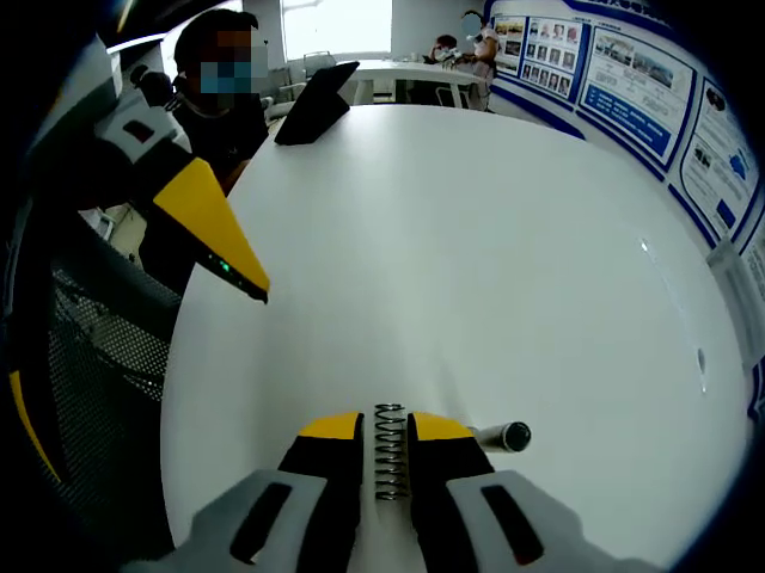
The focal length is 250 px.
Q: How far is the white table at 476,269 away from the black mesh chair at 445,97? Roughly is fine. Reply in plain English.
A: Straight-line distance, the white table at 476,269 to the black mesh chair at 445,97: 216 cm.
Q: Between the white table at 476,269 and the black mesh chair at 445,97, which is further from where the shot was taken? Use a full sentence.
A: Depth comparison of the black mesh chair at 445,97 and the white table at 476,269: the farther is the black mesh chair.
